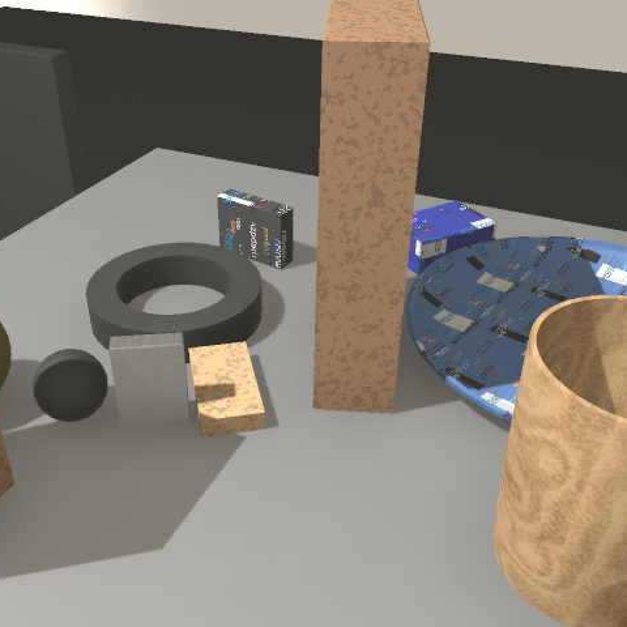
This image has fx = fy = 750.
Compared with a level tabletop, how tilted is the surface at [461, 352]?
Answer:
0 degrees
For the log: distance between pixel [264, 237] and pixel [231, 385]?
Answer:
16.0 cm
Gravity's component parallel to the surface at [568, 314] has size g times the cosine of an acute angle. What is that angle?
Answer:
0 degrees
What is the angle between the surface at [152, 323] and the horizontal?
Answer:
0 degrees
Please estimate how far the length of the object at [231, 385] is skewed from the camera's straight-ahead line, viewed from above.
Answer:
14 degrees
